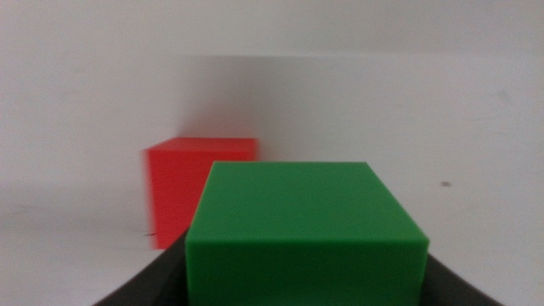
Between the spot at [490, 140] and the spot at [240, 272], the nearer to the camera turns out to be the spot at [240, 272].
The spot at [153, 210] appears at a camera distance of 7.2 in.
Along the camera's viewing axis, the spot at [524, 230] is 8.8 in out.
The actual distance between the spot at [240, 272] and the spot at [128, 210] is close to 7.1 in.
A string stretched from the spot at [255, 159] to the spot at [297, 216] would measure 5.7 in.
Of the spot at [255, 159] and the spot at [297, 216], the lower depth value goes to the spot at [297, 216].
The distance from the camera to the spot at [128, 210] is 9.4 in.
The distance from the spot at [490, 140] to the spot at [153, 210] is 7.4 in.
